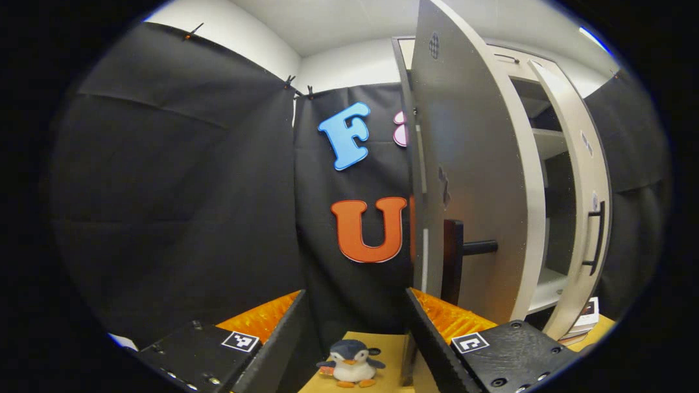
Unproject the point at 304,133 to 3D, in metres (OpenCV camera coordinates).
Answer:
(-0.226, -0.358, 0.971)

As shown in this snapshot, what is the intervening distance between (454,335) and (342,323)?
1.028 m

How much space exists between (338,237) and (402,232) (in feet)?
0.921

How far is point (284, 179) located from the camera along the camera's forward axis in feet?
2.849

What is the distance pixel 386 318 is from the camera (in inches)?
32.42

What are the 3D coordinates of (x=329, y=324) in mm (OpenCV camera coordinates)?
(-111, 745, 872)

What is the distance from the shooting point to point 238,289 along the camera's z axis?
57.9 cm

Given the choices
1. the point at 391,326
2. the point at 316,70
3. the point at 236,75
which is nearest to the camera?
the point at 236,75

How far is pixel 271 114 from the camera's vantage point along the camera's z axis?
0.798m

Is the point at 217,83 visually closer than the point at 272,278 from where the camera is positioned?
Yes

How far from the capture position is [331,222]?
0.916 meters

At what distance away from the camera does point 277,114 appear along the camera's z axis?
834mm

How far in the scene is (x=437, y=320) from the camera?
0.295 ft

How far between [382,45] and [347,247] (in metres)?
1.751

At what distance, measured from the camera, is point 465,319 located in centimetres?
8.2

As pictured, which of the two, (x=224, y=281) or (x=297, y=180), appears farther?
(x=297, y=180)

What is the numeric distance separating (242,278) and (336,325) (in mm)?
586
